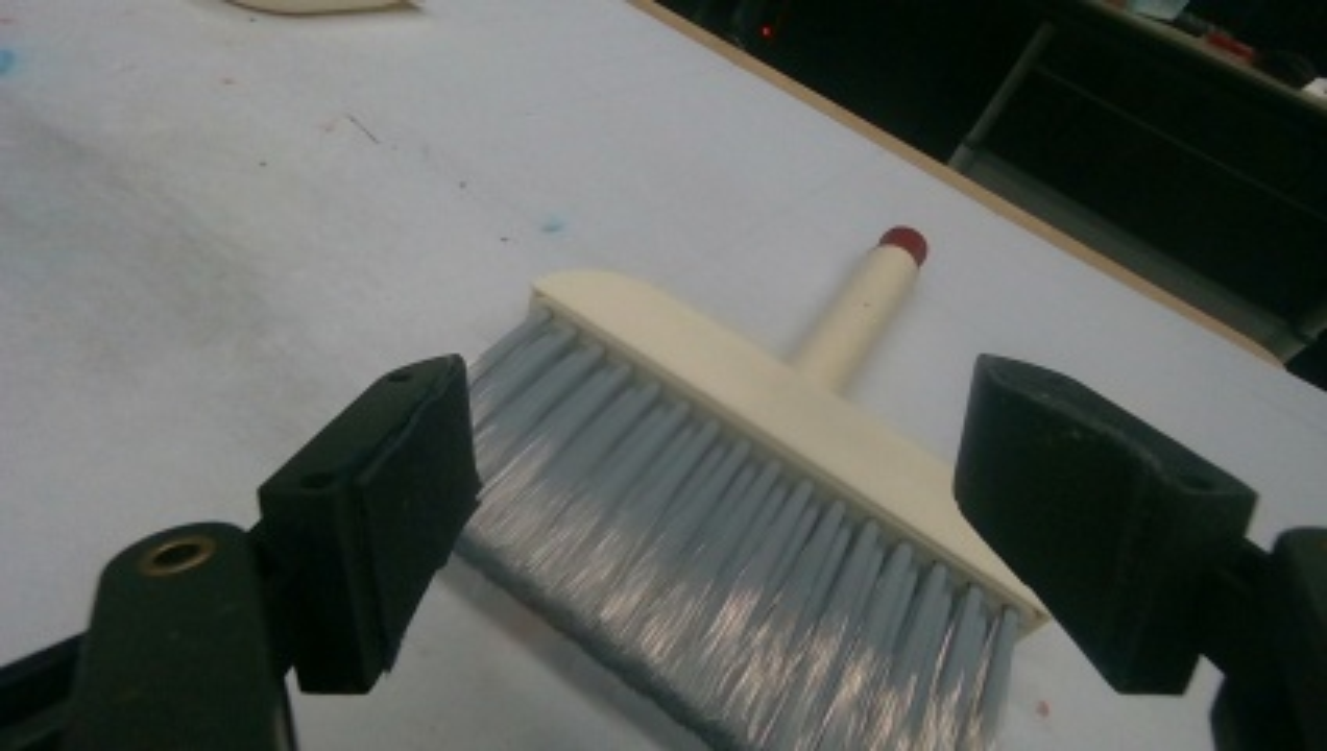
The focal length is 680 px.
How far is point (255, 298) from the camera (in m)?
0.19
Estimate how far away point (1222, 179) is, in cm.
132.1
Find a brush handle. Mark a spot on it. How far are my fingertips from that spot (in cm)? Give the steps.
Where the fingertips would meet: at (716, 415), depth ~ 11.2 cm
Brush handle: at (827, 361), depth ~ 22.8 cm
Forward = object depth - fingertip depth = 22.8 - 11.2 = 11.6 cm
Right of the fingertips ~ 4.7 cm
Down from the fingertips ~ -1.1 cm
Total distance = sqrt(forward**2 + right**2 + down**2) = sqrt(11.6**2 + 4.7**2 + (-1.1)**2) = 12.6 cm
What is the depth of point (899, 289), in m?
0.27
